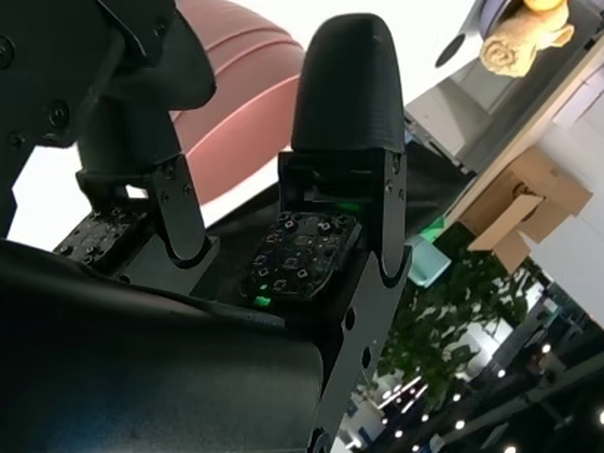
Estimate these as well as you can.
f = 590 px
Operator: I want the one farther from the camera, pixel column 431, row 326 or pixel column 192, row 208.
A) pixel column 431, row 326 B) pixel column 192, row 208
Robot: A) pixel column 431, row 326
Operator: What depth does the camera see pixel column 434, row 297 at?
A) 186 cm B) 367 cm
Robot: B) 367 cm
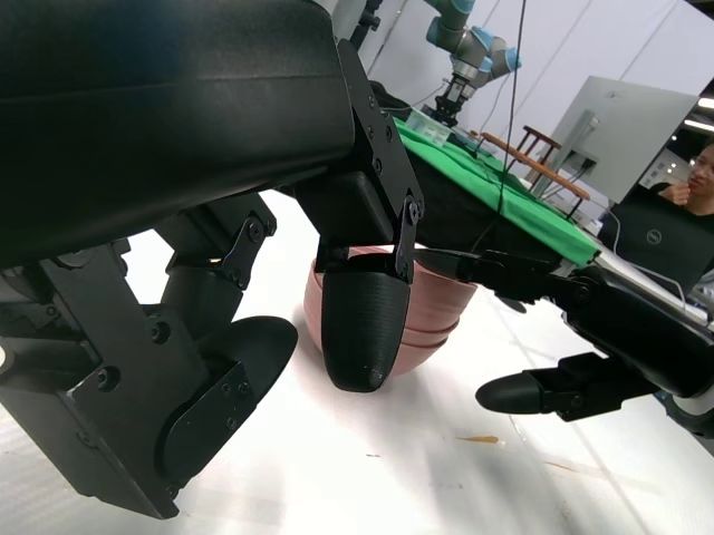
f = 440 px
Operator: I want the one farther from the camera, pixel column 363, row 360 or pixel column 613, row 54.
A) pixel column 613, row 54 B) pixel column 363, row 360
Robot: A) pixel column 613, row 54
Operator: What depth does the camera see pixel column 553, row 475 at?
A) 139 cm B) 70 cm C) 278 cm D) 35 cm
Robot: D) 35 cm
